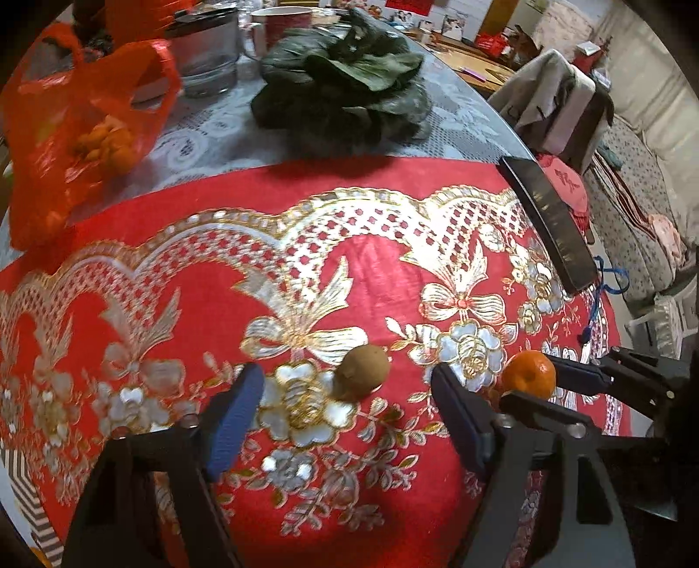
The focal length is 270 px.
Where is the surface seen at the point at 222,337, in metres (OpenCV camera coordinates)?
(-0.071, 0.024, 0.139)

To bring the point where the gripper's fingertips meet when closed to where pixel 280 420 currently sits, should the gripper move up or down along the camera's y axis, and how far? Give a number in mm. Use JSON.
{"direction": "down", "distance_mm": 33}

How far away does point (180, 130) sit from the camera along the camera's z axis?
0.203 m

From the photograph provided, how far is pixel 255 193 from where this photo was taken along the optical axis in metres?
0.175

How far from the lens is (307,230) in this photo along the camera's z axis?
0.557ft

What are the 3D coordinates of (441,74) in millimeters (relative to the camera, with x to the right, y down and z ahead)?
(161, -377, 324)

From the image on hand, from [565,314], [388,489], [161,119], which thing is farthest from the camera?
[565,314]

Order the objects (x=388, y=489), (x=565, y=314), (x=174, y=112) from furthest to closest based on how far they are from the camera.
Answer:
(x=174, y=112), (x=565, y=314), (x=388, y=489)

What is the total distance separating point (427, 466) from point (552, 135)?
1268 millimetres

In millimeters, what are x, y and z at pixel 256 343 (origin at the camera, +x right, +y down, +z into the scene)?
(-50, 27, 141)

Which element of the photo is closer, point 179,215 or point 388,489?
point 388,489

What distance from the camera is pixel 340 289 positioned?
15.9cm

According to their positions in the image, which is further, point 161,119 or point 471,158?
point 471,158

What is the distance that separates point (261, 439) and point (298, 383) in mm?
38

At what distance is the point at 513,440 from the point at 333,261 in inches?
5.35

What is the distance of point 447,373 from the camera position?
4.04 inches

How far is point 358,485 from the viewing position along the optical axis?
0.121 metres

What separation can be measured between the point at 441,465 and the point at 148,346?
19.1 cm

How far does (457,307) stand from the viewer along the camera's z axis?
166mm

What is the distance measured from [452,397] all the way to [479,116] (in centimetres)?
37.4

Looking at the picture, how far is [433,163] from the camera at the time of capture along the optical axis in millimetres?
213

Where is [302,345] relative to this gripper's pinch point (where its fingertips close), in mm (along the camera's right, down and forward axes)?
(-24, -6, 14)

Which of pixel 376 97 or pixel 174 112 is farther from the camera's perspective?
pixel 174 112

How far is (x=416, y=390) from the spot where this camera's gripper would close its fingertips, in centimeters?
4.7

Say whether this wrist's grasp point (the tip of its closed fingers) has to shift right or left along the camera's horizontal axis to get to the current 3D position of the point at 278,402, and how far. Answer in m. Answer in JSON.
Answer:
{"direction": "left", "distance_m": 0.037}

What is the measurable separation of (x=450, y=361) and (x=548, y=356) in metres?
0.065

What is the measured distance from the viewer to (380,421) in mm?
135
